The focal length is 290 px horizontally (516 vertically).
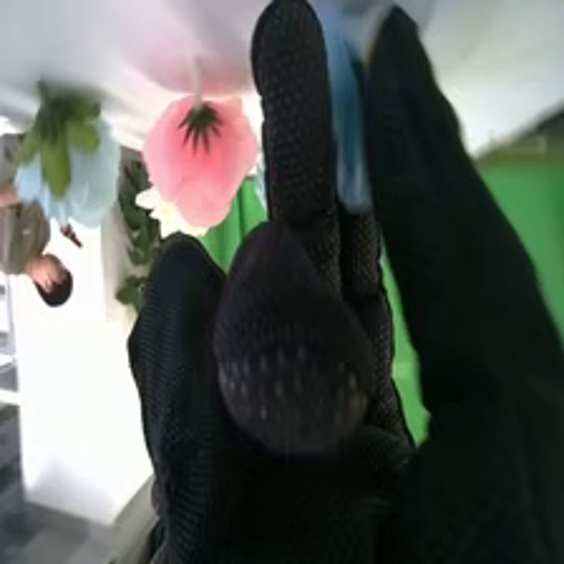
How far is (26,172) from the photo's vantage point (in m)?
0.14

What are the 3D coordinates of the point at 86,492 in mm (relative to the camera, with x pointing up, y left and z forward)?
(-1163, 1928, 2742)

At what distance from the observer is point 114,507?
2708 millimetres

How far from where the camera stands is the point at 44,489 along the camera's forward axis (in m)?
2.81

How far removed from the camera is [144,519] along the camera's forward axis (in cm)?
303.9

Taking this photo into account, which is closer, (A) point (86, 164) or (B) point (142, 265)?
(A) point (86, 164)

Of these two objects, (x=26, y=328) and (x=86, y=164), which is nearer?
(x=86, y=164)

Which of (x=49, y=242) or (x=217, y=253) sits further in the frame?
(x=49, y=242)

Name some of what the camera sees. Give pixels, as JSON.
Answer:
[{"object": "pink flower", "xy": [202, 162]}]

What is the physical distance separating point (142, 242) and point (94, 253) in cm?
40.0

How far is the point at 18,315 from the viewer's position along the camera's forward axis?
106.83 inches

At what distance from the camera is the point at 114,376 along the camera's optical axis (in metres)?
2.71

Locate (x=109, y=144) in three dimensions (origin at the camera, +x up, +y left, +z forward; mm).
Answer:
(41, 95, 153)

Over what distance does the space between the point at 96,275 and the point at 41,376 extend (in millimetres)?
848

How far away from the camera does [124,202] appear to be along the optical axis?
274.4 centimetres

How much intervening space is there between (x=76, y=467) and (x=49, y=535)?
46.4cm

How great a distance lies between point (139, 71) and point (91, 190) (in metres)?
0.05

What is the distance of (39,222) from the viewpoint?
2044mm
